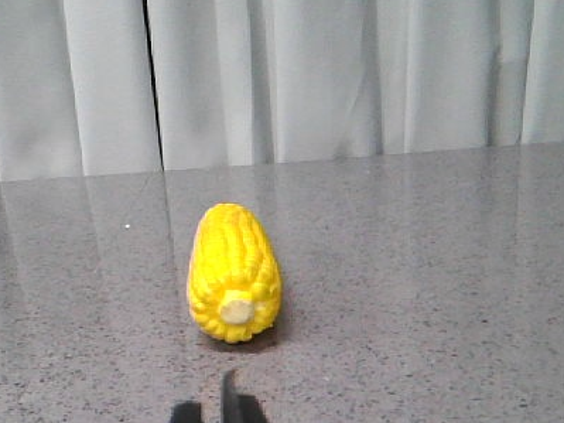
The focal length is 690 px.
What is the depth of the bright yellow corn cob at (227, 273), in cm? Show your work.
True size ≈ 4.9 cm
Endpoints: (190, 273), (279, 273)
Size in pixels = 279 - 190 = 89 px
Depth = focal length × true size / size in pixels = 690 × 4.9 / 89 = 38.0 cm
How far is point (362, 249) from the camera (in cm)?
49.6
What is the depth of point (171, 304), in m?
0.434
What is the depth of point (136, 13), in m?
0.720
